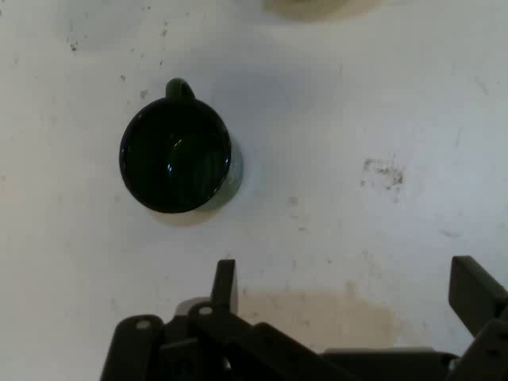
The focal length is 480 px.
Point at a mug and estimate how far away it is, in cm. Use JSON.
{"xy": [180, 158], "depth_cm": 44.8}
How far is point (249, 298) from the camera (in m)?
0.427
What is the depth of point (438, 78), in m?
0.409
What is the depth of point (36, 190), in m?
0.486
